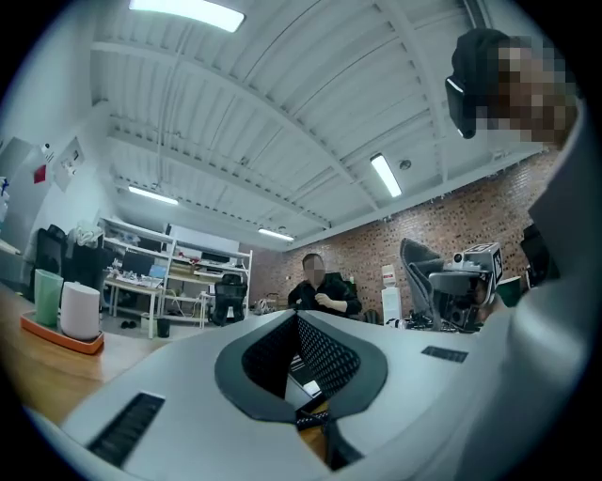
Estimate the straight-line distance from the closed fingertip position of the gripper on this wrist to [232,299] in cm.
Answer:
217.6

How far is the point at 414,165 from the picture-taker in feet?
6.418

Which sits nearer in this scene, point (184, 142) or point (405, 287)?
point (184, 142)

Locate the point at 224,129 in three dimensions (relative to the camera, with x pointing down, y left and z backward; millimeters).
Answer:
(-1539, 1045, -1537)

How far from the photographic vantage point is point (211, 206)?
3.243 m

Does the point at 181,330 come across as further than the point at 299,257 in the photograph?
No

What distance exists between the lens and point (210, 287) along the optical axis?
97.30 inches

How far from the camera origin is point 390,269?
249.1 centimetres

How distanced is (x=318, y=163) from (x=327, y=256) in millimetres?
2508

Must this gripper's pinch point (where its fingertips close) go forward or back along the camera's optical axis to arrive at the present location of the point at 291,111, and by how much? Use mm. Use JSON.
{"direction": "forward", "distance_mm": 1267}

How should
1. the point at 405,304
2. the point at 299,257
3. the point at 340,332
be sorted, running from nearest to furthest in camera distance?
the point at 340,332 < the point at 405,304 < the point at 299,257

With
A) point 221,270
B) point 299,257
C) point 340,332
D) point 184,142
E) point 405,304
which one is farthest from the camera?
point 299,257

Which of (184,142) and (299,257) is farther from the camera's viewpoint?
(299,257)

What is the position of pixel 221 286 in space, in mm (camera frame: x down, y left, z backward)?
(661, 1111, -1819)

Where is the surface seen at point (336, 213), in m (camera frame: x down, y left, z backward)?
(-0.697, -0.974, -3.692)

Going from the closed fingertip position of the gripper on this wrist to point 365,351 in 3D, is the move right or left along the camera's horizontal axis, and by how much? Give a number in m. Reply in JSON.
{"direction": "right", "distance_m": 0.021}

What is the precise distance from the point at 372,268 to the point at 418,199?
1.915 metres

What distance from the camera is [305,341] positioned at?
0.292 ft

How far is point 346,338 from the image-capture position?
0.062m

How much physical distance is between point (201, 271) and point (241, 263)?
3.466ft

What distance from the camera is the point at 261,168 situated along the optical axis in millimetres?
2291

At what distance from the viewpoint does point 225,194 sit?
289.6 cm

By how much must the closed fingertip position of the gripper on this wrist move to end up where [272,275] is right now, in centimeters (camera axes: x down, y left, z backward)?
(138.5, 110.0, -538.3)

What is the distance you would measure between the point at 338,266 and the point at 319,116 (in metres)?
3.209

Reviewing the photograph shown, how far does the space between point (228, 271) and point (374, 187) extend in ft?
12.410

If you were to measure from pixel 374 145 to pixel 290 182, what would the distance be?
5.311 ft

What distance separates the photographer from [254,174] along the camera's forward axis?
7.912ft
